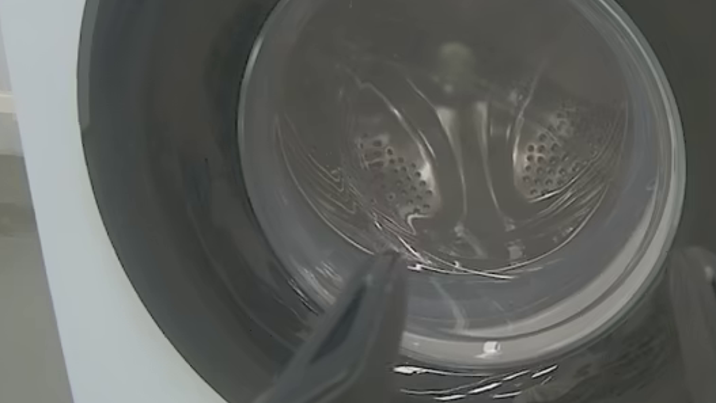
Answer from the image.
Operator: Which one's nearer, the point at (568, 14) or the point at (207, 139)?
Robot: The point at (568, 14).
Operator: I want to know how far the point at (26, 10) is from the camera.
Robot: 510 mm.
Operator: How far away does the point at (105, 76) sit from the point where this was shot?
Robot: 476 mm.
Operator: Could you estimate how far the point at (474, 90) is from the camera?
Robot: 504 mm.
